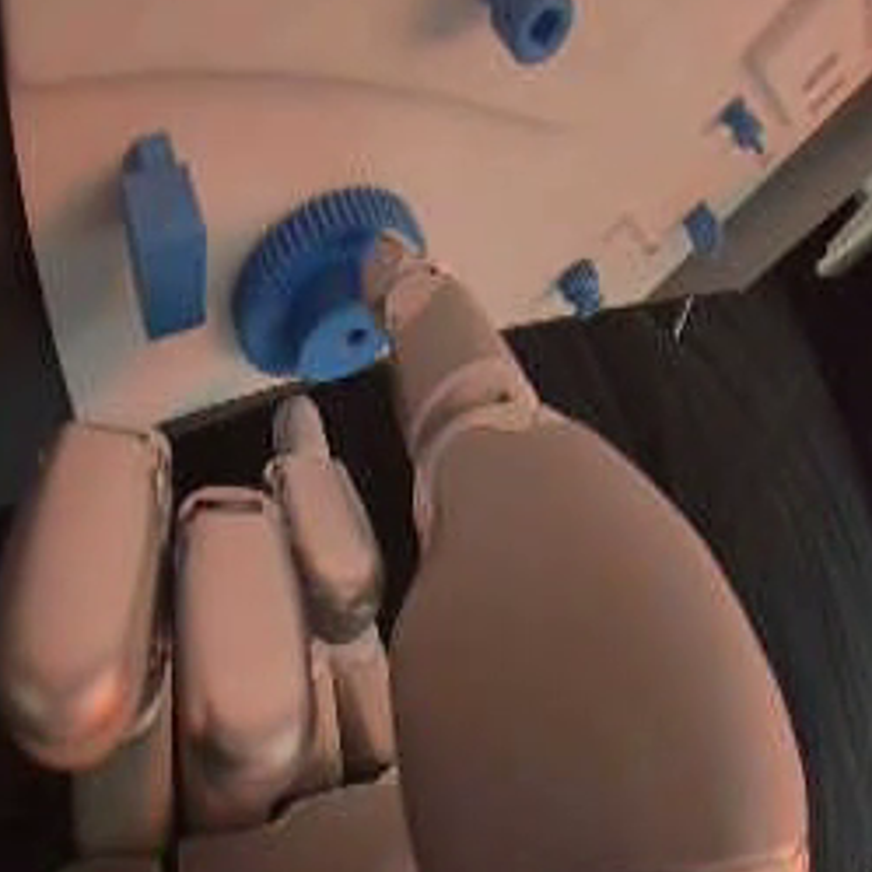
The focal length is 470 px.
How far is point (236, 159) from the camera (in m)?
0.088
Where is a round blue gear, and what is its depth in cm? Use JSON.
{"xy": [320, 278], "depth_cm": 12.0}
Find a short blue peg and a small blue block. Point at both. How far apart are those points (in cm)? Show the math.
Short blue peg: at (530, 5), depth: about 6.0 cm
Small blue block: at (166, 236), depth: about 6.7 cm
Difference in the image plane: about 6.7 cm
Depth difference = 6.7 - 6.0 = 0.7 cm
Straight-line distance = sqrt(difference in the image plane^2 + depth difference^2) = sqrt(6.7^2 + 0.7^2) = 6.7 cm
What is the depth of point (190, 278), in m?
0.076
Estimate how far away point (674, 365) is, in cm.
105.6
